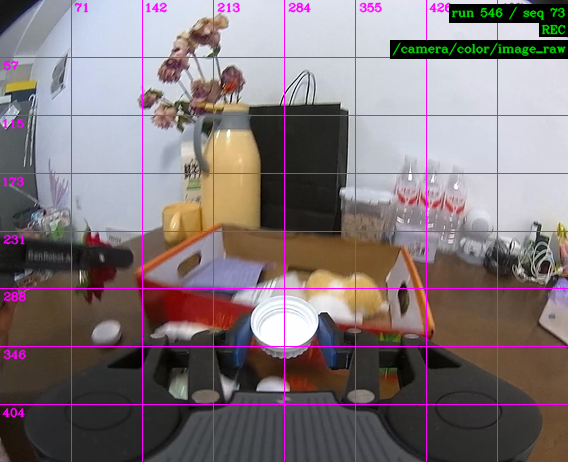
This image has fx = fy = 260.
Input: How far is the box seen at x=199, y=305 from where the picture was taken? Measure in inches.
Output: 10.3 inches
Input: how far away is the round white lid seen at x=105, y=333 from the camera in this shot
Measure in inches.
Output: 10.4 inches
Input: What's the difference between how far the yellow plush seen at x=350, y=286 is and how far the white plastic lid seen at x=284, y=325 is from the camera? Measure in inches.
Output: 7.4 inches
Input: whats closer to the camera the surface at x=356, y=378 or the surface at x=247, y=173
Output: The surface at x=356, y=378
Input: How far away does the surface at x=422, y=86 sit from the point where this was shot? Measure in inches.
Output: 19.9 inches
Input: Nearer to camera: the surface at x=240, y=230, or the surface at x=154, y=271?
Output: The surface at x=154, y=271
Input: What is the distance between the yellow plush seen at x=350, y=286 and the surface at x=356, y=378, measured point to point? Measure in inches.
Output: 10.0 inches
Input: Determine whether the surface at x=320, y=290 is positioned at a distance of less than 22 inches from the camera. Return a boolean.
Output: True
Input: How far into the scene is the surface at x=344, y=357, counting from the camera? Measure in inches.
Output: 3.6 inches
